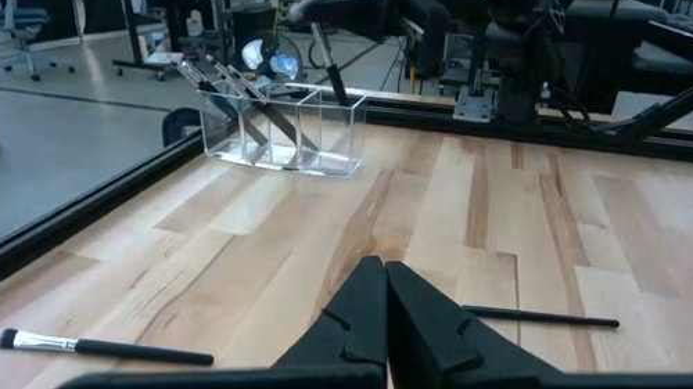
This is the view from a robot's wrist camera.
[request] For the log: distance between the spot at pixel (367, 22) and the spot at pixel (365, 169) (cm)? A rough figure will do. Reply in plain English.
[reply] The distance from the spot at pixel (367, 22) to the spot at pixel (365, 169) is 16 cm.
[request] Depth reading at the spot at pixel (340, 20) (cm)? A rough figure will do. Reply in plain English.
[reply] The picture puts the spot at pixel (340, 20) at a depth of 44 cm.
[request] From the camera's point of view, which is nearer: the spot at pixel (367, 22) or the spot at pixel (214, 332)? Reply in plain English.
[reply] Looking at the spot at pixel (367, 22) and the spot at pixel (214, 332), the camera sits closer to the spot at pixel (214, 332).
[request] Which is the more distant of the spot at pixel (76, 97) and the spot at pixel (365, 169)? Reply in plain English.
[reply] Checking the spot at pixel (76, 97) against the spot at pixel (365, 169), the farther from the camera turns out to be the spot at pixel (76, 97).
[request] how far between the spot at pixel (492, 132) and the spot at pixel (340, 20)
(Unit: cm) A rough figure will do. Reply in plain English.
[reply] The straight-line distance between the spot at pixel (492, 132) and the spot at pixel (340, 20) is 28 cm.
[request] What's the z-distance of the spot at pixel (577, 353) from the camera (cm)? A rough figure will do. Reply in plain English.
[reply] The depth of the spot at pixel (577, 353) is 27 cm.
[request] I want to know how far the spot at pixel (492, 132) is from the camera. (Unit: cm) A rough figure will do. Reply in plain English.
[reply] In this image, the depth of the spot at pixel (492, 132) is roughly 60 cm.
